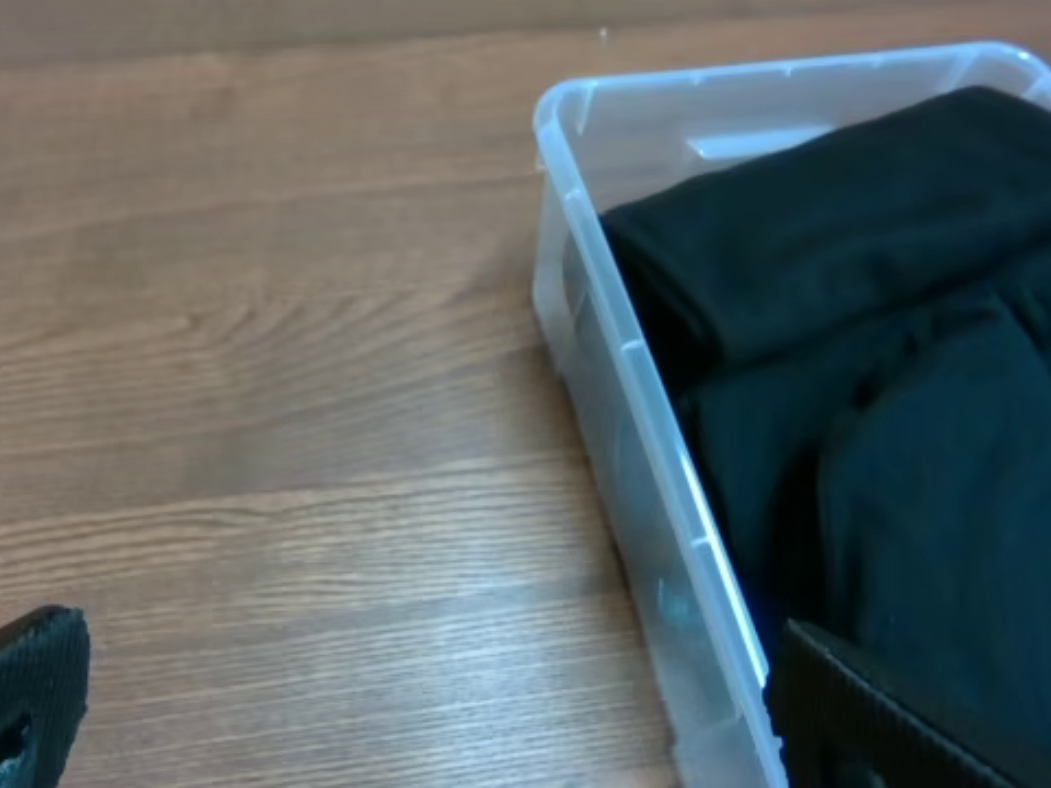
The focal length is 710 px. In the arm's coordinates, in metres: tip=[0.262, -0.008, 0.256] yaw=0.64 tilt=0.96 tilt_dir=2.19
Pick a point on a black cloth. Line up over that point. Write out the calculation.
Black cloth: at (876, 307)
Where the gripper would land: (398, 744)
Gap right in the image ≈ 0.197 m
Gap up in the image ≈ 0.164 m
Image right, in the arm's axes = (cos(yaw), sin(yaw)) = (cos(0.64), sin(0.64)) = (0.802, 0.597)
Image up, in the arm's axes = (-sin(yaw), cos(yaw)) = (-0.597, 0.802)
Move = gap right · image right + gap up · image up = 0.197 · (0.802, 0.597) + 0.164 · (-0.597, 0.802) = (0.060, 0.249) m
New position = tip + move = (0.262, -0.008) + (0.060, 0.249) = (0.322, 0.241) m
Distance to move = √(0.060² + 0.249²) = 0.256 m
Lined up before moving (within 0.02 m)? 0.256 ≥ 0.02, so no
